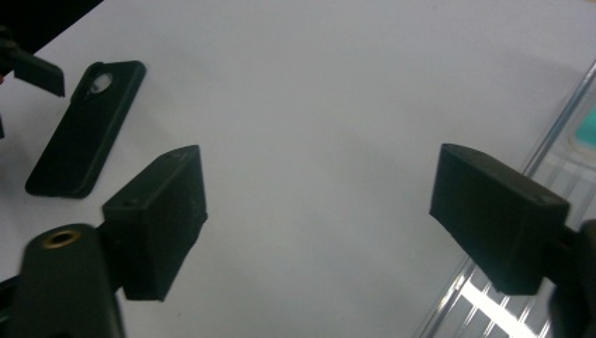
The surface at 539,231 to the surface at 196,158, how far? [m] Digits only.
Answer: 0.091
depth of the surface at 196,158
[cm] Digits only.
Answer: 9.4
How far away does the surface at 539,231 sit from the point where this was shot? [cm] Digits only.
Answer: 6.7
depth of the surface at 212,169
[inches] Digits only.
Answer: 10.2
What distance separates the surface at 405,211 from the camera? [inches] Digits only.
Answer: 7.9
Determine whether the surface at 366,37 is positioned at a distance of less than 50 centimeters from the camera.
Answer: yes
